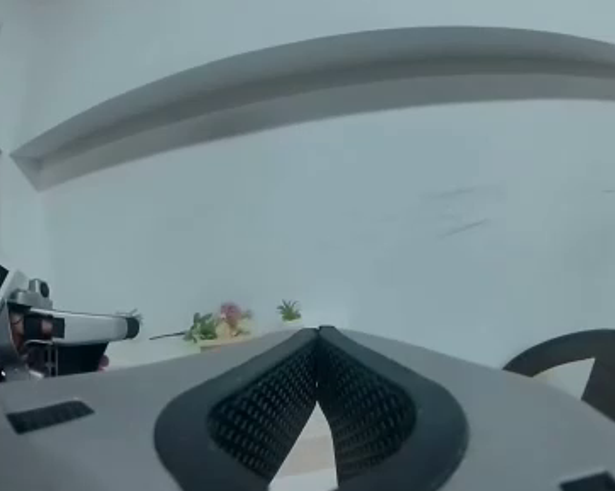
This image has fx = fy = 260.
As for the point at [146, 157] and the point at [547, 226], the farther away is the point at [146, 157].
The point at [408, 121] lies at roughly 64.3 centimeters from the camera.
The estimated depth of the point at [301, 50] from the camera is 54.1 centimeters.
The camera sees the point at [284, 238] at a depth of 71.5 centimeters.
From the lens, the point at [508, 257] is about 63.8 centimeters away.
